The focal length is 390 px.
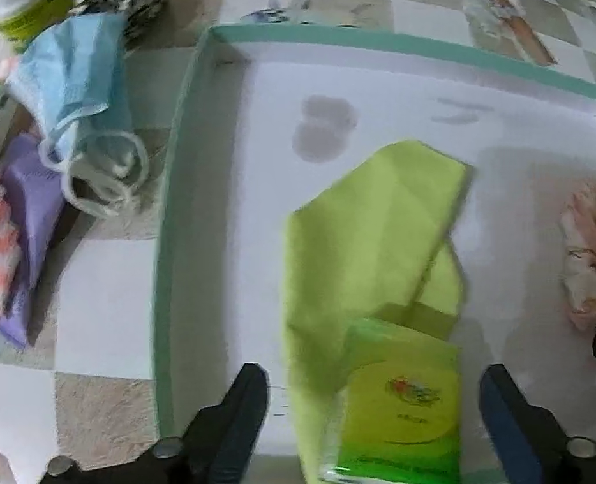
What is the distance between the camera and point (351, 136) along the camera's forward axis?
0.674ft

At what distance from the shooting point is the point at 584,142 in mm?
218

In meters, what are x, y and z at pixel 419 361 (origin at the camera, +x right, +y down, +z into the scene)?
(0.044, 0.044, 0.136)

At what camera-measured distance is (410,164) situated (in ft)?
0.640

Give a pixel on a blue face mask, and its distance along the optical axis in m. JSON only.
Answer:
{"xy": [78, 87], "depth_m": 0.153}

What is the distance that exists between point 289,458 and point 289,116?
0.171m

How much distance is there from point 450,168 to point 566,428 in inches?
6.16

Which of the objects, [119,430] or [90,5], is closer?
[119,430]

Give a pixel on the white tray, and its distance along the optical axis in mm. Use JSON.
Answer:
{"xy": [168, 189], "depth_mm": 163}

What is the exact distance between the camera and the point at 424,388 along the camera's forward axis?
12.8 centimetres

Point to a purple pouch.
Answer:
[32,214]

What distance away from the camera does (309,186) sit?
19.4 cm

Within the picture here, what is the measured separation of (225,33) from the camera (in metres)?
0.199

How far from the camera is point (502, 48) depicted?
24.6 centimetres

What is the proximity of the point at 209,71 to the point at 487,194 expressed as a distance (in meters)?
0.172

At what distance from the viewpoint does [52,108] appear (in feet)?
0.511

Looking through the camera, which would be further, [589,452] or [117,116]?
[117,116]

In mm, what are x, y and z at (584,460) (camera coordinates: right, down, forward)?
(56, 45, 54)

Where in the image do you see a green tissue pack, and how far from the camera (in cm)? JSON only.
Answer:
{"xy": [405, 413], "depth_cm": 12.1}

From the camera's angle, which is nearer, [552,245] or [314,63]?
[552,245]

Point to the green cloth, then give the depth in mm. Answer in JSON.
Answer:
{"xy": [365, 240], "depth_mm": 180}

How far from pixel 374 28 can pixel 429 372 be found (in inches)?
8.91
